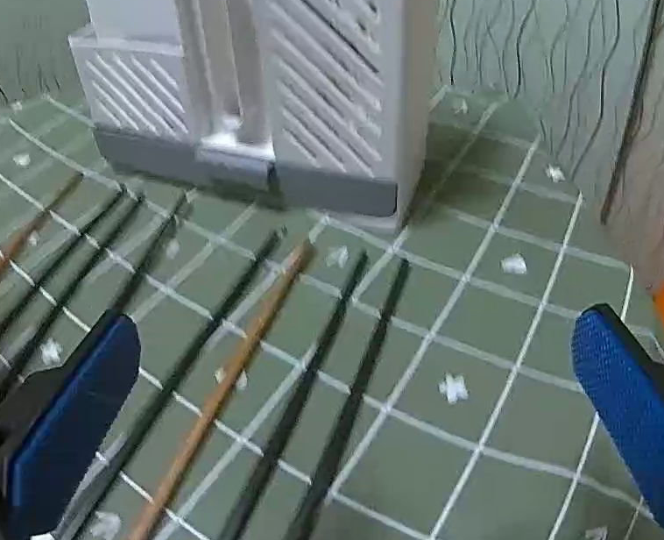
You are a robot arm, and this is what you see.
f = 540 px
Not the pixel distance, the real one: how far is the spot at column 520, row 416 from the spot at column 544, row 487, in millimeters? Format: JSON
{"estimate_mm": 40}

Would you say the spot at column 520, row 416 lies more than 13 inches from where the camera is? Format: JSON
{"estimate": false}

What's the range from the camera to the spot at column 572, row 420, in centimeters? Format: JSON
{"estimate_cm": 23.6}

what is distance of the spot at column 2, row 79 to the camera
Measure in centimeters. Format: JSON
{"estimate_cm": 75.7}

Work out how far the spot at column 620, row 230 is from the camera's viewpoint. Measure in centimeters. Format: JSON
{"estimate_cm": 68.4}

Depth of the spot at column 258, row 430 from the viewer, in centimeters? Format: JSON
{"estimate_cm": 25.0}

